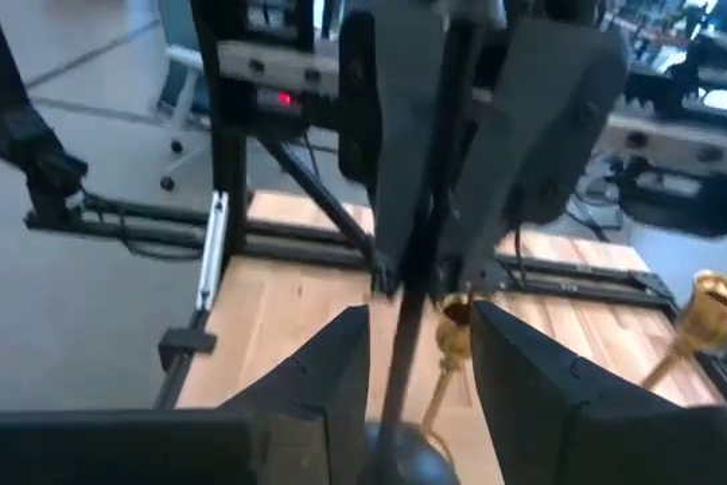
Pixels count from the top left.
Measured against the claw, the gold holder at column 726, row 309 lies right.
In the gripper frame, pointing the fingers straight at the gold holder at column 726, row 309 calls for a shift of 5.7 in right and 1.6 in down.
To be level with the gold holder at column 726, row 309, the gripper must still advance 3.1 in.
